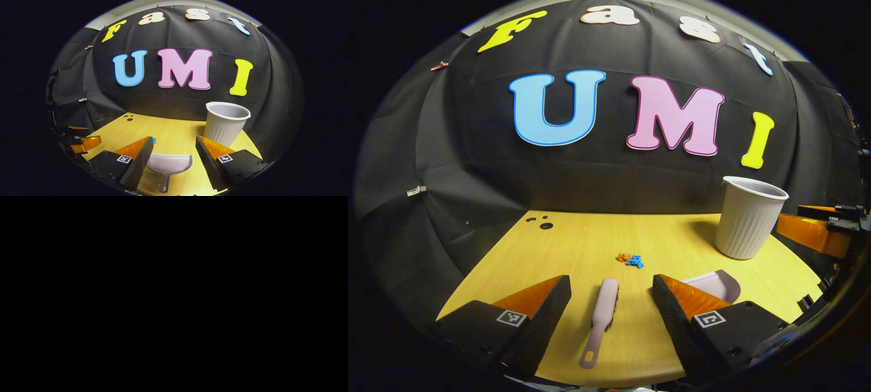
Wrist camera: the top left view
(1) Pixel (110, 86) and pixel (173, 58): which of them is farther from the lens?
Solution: Pixel (110, 86).
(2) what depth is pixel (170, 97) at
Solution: 21.9 inches.
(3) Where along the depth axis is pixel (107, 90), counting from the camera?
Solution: 23.3 inches.
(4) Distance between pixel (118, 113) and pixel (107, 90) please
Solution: 10.2 inches.
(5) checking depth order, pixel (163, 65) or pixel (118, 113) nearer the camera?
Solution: Pixel (163, 65).
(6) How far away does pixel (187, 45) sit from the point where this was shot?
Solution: 15.8 inches.
